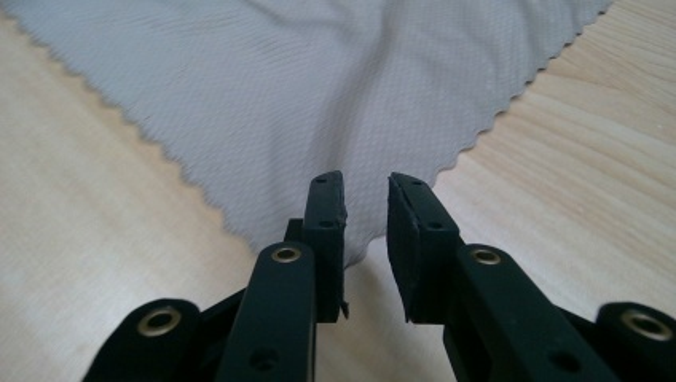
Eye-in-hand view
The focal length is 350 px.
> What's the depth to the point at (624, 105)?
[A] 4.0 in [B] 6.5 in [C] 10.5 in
B
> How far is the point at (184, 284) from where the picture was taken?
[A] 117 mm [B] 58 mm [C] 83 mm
A
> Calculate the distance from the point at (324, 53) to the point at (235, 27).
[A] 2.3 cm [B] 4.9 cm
B
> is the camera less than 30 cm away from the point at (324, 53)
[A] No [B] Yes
B
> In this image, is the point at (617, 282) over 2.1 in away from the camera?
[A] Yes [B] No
A
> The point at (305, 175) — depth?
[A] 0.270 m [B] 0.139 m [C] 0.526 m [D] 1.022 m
B
